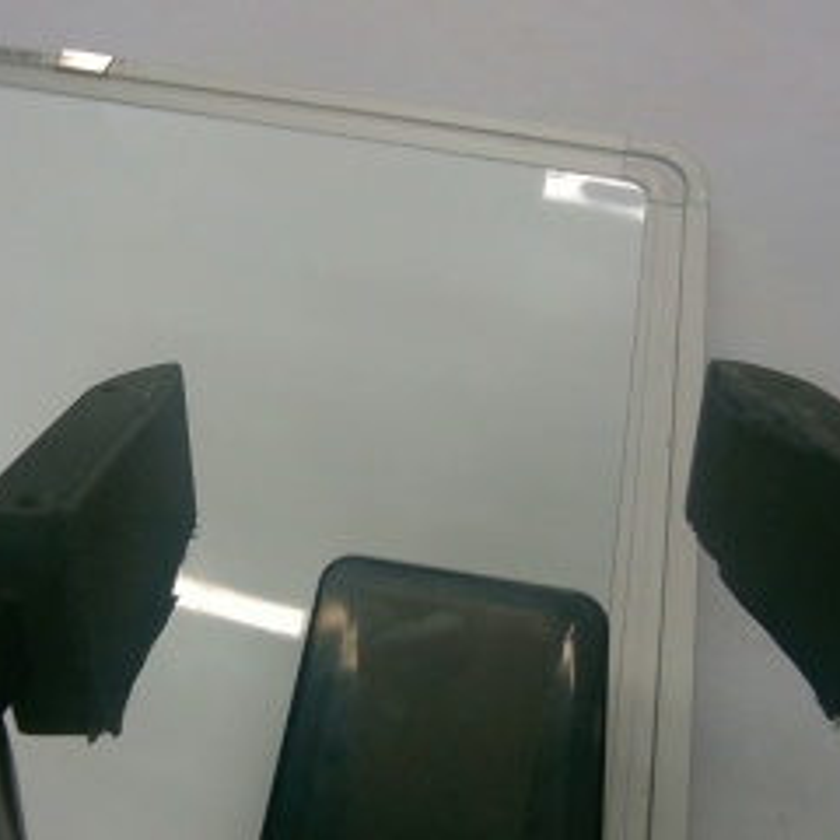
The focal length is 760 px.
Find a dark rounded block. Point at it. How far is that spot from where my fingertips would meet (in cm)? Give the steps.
Where the fingertips would meet: at (447, 464), depth ≈ 11.2 cm
Dark rounded block: at (442, 698), depth ≈ 12.0 cm
Forward = object depth - fingertip depth = 12.0 - 11.2 = 0.8 cm
Right of the fingertips ≈ 0.0 cm
Down from the fingertips ≈ 3.8 cm
Straight-line distance = sqrt(forward^2 + right^2 + down^2) = sqrt(0.8^2 + 0.0^2 + 3.8^2) = 3.9 cm
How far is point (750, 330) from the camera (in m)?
0.206
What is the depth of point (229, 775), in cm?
14.4
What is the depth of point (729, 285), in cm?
21.5
